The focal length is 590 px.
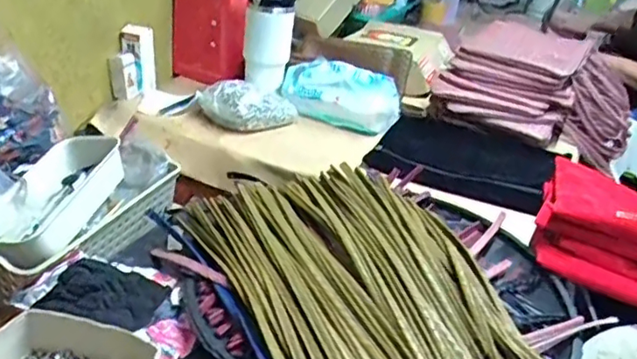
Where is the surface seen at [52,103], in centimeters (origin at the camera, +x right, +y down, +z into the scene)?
(-35.5, -10.1, 79.5)

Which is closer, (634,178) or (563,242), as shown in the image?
(563,242)

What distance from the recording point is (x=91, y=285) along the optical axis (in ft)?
2.110

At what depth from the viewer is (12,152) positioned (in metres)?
0.729

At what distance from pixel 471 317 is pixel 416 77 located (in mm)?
751

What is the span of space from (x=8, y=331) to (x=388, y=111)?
0.731m

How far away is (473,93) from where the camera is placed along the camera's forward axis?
1094 mm

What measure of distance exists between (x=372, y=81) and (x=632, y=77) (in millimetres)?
724

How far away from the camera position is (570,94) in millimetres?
1102

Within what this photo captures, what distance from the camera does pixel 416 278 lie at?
61.0 centimetres

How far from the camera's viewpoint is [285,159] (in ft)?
3.188

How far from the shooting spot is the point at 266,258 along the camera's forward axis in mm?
652

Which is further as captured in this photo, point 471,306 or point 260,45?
point 260,45

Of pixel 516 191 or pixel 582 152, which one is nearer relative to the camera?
pixel 516 191

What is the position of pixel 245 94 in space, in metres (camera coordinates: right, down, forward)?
(-0.127, -0.148, 1.034)

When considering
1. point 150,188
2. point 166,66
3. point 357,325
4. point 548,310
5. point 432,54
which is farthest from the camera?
point 432,54

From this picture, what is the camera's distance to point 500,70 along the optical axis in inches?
42.09

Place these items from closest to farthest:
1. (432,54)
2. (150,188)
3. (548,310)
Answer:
(548,310), (150,188), (432,54)

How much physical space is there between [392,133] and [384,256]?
0.460 meters

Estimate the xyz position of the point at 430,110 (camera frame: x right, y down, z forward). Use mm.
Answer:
(220, -136, 1174)

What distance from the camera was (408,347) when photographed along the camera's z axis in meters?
0.536

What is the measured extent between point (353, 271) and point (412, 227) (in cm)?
11.7

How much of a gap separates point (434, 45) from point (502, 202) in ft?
1.997
